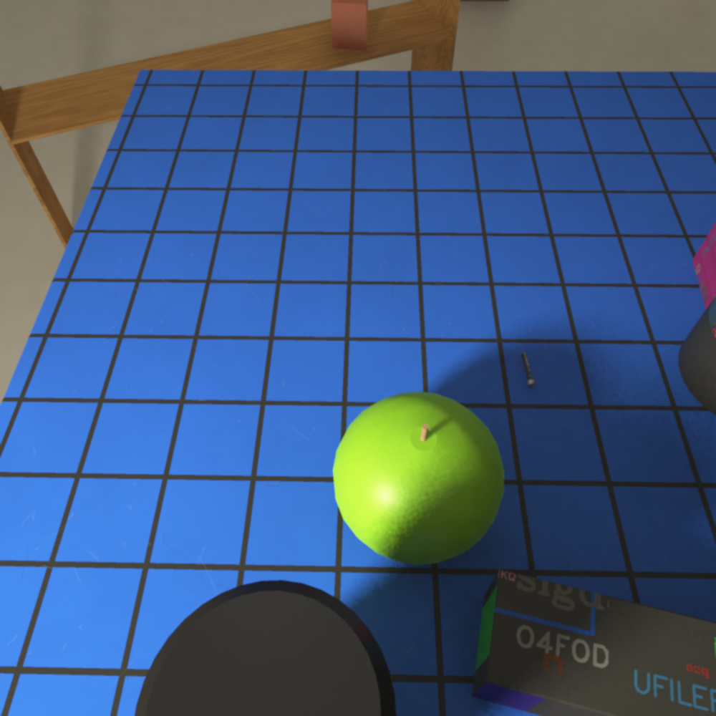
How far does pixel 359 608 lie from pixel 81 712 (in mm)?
124

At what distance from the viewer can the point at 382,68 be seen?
1717 millimetres

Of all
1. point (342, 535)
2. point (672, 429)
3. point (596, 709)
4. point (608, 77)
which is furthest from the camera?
point (608, 77)

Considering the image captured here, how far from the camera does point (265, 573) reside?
0.958ft

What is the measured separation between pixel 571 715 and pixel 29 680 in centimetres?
22.6

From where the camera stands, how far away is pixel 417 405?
26.6 cm

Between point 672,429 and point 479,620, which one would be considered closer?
point 479,620

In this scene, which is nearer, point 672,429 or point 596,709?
point 596,709

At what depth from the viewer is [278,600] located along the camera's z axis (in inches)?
6.60

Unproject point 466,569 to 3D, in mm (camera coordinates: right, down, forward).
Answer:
(51, 100, 293)

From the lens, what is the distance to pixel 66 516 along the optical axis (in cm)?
30.9

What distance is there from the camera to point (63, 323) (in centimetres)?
38.2

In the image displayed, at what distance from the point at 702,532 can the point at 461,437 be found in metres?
0.143

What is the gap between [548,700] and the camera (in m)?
0.228

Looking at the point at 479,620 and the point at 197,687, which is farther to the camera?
the point at 479,620

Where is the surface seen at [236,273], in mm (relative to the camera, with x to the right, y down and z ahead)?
(-80, -55, 405)

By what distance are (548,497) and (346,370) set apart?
130 millimetres

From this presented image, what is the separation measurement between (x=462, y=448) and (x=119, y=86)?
3.547 feet

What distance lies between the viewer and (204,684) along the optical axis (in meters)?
0.156

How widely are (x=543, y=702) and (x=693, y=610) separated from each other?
0.318ft

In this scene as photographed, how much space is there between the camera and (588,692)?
0.227 metres

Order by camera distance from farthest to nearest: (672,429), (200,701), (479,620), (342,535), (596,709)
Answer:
1. (672,429)
2. (342,535)
3. (479,620)
4. (596,709)
5. (200,701)

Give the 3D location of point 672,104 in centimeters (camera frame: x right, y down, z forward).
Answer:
(26.1, -21.0, 51.3)
